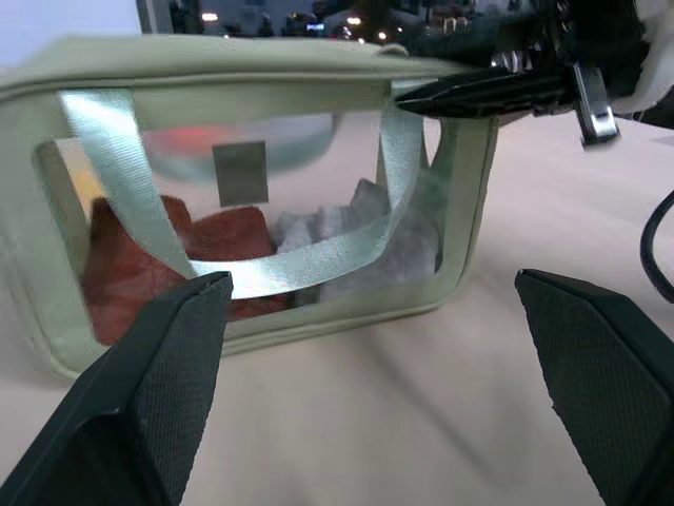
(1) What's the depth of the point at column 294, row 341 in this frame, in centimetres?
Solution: 23.7
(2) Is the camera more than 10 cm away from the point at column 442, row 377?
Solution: yes
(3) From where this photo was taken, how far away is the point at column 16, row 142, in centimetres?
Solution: 15.7
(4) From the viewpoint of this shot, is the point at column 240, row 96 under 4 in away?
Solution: no
